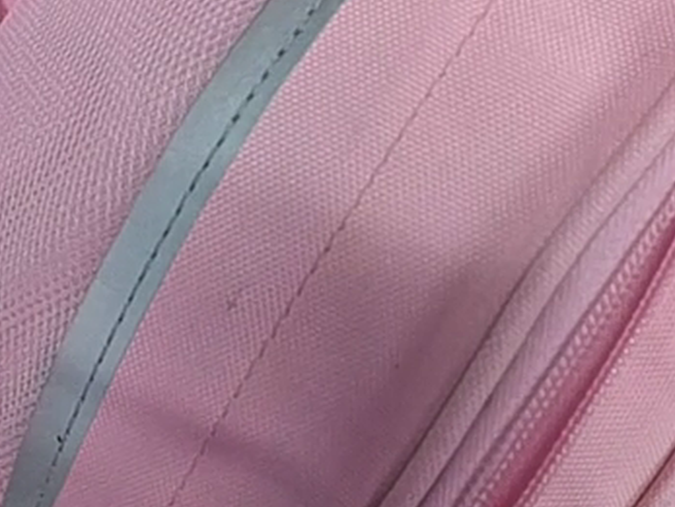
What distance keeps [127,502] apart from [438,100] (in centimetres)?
7.7

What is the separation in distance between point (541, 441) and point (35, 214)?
88mm

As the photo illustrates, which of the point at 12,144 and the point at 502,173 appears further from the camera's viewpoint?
the point at 12,144

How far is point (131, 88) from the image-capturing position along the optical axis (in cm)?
10.1

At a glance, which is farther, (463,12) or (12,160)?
(12,160)

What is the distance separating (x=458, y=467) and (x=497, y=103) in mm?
50

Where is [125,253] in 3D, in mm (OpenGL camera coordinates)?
(-32, 0, -98)

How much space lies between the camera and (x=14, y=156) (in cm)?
11.1

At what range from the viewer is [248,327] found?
92mm

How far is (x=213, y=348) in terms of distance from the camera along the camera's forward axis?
3.68 inches

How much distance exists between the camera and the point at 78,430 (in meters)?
0.10

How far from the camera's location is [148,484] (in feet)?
0.31

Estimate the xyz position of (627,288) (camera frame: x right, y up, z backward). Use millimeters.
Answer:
(40, -5, -85)

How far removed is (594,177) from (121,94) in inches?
2.88

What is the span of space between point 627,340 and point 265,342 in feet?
0.17

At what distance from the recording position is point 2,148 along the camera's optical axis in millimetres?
113

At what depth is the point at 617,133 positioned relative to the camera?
0.09 meters

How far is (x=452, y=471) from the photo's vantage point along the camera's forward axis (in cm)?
8.3

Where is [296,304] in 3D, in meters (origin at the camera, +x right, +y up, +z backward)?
(-0.006, -0.007, -0.091)

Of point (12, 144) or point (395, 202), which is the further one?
point (12, 144)
